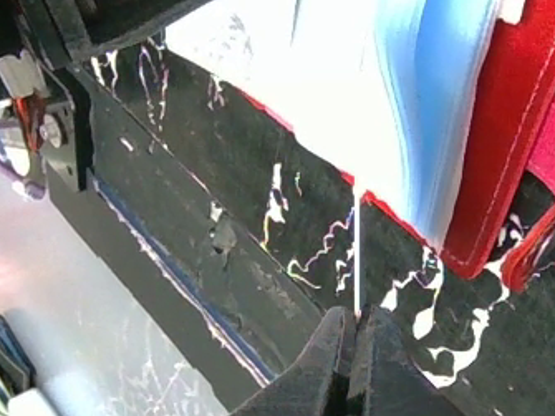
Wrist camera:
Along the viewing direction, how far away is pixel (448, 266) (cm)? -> 21cm.
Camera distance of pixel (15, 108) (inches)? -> 18in.
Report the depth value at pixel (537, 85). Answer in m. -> 0.16m.
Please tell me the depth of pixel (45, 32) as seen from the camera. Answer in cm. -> 16cm.
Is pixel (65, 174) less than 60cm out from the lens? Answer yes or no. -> Yes.
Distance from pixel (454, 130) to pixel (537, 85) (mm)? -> 25mm.
